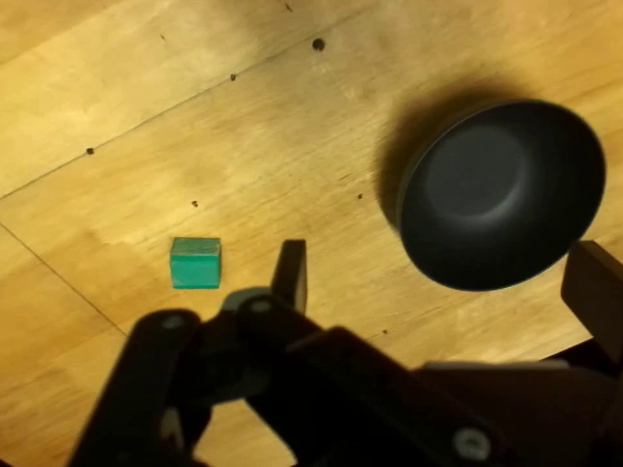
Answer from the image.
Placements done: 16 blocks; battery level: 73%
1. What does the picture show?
A small green block and an empty black bowl sit on a wooden surface, with parts of a dark gripper at the bottom and right.
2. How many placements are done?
16 blocks
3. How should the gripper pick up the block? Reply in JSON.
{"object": "block", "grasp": "close the fingers on two opposite sides", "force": "gentle but firm", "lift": "straight up"}
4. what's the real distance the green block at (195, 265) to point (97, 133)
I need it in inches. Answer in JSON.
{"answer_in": 5.1}
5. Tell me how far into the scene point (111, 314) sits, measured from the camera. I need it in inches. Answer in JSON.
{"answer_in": 18.4}
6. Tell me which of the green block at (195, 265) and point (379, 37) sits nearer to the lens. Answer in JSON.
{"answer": "point (379, 37)"}
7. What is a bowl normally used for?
Holding food or small items
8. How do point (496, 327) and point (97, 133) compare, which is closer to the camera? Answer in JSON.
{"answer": "point (97, 133)"}
